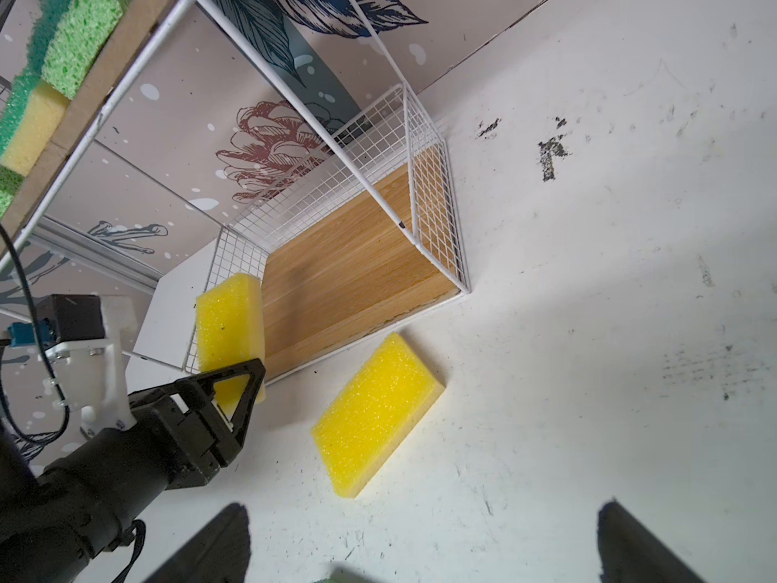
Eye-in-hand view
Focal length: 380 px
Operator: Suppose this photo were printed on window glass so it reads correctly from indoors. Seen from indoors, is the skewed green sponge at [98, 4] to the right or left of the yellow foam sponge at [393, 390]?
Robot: left
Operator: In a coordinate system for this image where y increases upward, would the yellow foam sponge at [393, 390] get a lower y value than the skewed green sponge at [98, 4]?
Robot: yes
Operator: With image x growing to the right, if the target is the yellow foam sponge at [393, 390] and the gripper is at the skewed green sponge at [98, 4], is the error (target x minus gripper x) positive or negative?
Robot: positive
